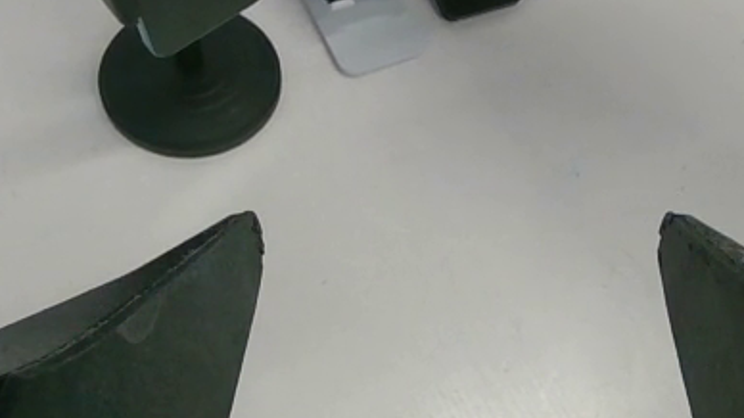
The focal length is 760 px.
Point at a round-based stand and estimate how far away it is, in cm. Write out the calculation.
Position in the image: (196, 96)
Edge pixels: (101, 96), (280, 81)
Size in the image = √((280 − 101)² + (96 − 81)²) = 180 px
True size ≈ 10.9 cm
Distance = focal length × true size ÷ size in the image = 760 × 10.9 ÷ 180 = 46.0 cm
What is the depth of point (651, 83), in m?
0.569
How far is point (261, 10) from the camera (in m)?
0.528
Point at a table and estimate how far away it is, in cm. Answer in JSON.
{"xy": [522, 152], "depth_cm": 51.7}
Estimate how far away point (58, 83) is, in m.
0.470
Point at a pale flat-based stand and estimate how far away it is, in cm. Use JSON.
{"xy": [365, 33], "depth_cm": 53.1}
